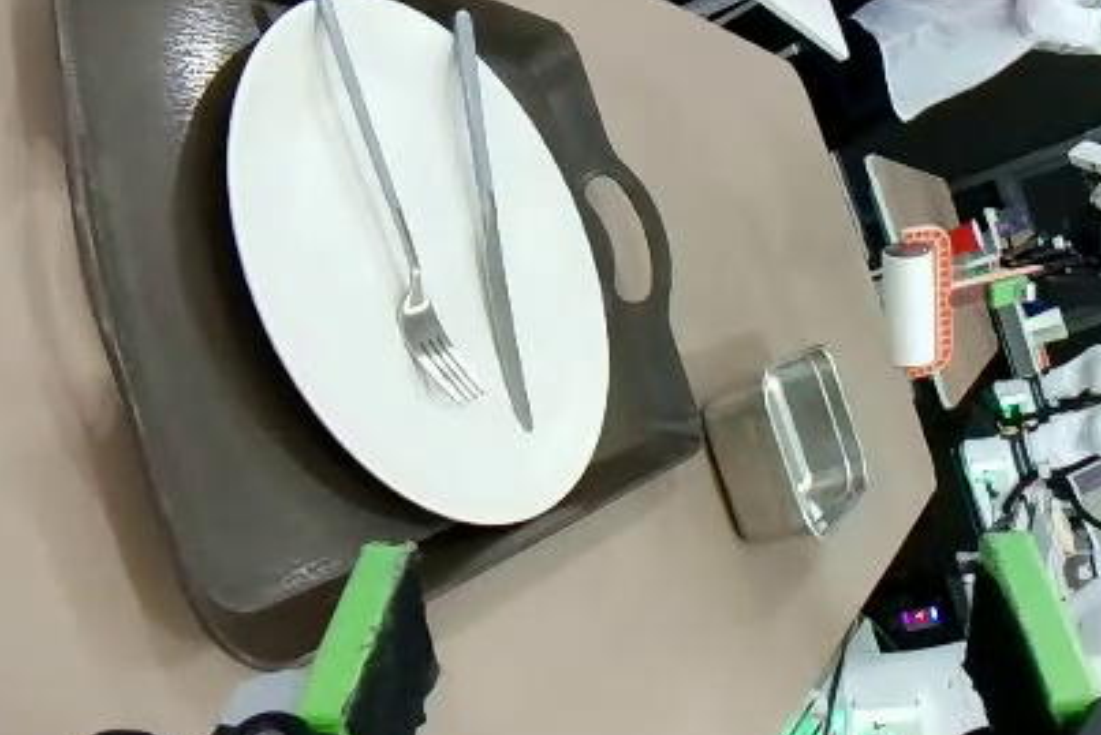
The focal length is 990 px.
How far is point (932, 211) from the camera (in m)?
2.632
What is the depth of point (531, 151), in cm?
54.8
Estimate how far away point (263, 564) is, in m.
0.322
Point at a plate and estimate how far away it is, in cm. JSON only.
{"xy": [318, 301], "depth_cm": 37.1}
